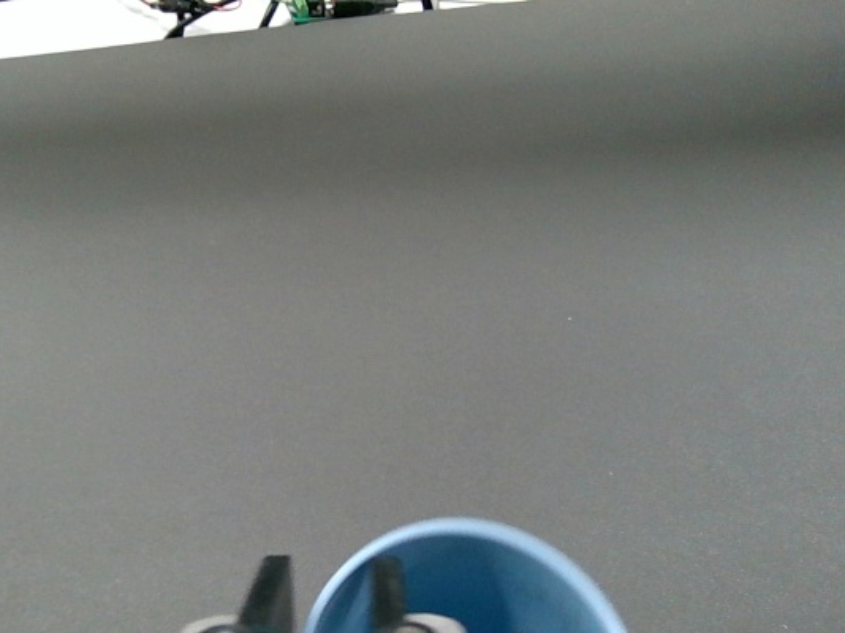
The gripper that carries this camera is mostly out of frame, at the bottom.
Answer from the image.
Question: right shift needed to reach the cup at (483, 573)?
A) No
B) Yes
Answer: B)

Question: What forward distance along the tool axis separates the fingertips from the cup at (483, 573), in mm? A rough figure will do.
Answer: 12 mm

